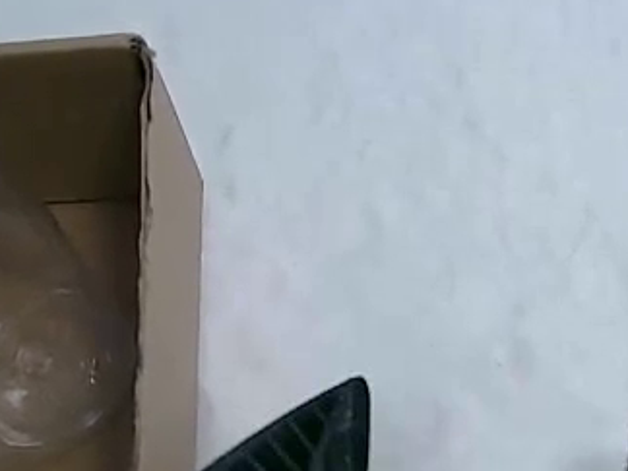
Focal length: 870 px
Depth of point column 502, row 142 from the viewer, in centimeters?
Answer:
About 23.9 cm.
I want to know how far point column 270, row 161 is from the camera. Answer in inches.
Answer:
About 9.6 in.
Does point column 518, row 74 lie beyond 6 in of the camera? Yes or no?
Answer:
Yes.
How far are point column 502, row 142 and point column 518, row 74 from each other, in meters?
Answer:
About 0.025 m.
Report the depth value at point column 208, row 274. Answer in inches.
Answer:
About 9.0 in.
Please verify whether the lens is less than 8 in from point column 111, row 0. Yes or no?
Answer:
No.
